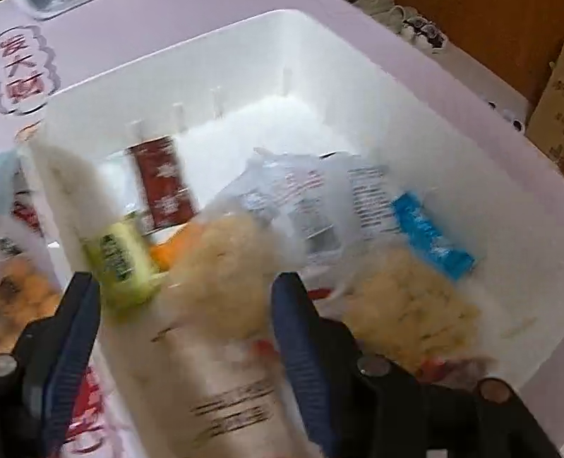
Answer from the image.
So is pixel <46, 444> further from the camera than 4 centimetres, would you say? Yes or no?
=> yes
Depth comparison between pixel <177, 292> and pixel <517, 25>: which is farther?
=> pixel <517, 25>
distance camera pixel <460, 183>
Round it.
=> approximately 27 centimetres
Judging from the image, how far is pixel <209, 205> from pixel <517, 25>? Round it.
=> approximately 168 centimetres
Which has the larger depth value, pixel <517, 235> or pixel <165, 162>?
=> pixel <165, 162>
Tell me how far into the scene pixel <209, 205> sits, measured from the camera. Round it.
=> approximately 30 centimetres
